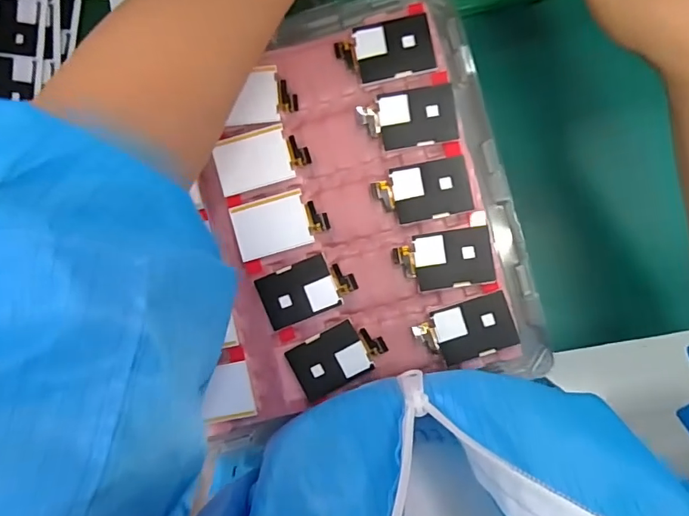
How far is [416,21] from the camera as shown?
0.942 feet

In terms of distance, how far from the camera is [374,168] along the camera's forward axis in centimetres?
29.7

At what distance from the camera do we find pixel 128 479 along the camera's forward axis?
13.3 cm

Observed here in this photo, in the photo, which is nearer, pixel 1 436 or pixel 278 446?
pixel 1 436

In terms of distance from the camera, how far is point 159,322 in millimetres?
155

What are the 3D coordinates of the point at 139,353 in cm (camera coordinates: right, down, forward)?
(-6.3, 2.9, 14.4)

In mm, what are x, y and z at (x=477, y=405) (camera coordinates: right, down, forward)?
(65, 73, 231)

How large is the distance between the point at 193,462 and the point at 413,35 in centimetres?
26.0

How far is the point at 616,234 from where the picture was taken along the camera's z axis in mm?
407

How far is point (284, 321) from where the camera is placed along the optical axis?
0.958 ft

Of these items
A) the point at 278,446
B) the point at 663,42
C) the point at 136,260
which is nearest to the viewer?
the point at 136,260

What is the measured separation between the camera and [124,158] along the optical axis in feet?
0.559

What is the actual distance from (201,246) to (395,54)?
7.01 inches

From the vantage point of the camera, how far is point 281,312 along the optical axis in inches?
11.48

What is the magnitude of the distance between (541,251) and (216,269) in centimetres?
33.2

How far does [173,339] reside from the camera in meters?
0.162

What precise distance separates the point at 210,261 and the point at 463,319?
16.0 cm

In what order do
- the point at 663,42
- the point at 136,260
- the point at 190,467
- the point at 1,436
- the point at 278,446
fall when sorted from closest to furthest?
the point at 1,436 < the point at 136,260 < the point at 190,467 < the point at 278,446 < the point at 663,42

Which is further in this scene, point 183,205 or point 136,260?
point 183,205

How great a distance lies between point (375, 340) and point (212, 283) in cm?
12.5

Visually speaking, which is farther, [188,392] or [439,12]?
[439,12]

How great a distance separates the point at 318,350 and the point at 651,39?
25.6 centimetres

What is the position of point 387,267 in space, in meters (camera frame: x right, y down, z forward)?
(0.027, 0.006, 0.294)
